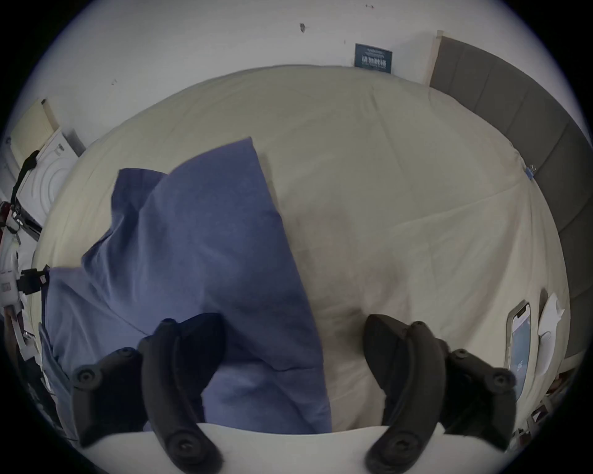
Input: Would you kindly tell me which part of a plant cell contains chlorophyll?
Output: The chloroplast
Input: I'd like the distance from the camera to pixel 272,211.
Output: The camera is 0.121 metres from pixel 272,211.
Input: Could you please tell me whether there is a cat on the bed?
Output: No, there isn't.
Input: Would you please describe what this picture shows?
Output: A fisheye view from a gripper with two dark fingers shows a blue cloth lying on a bed with a pale cover, with a phone off to the right and a grey padded headboard beyond it.
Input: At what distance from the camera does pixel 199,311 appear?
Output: Depth: 0.098 metres.
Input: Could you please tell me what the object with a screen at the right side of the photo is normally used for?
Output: Making calls and using apps
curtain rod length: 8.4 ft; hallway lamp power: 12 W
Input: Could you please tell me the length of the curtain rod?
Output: 8.4 ft
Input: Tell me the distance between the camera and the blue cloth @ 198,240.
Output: Roughly 0.115 metres.
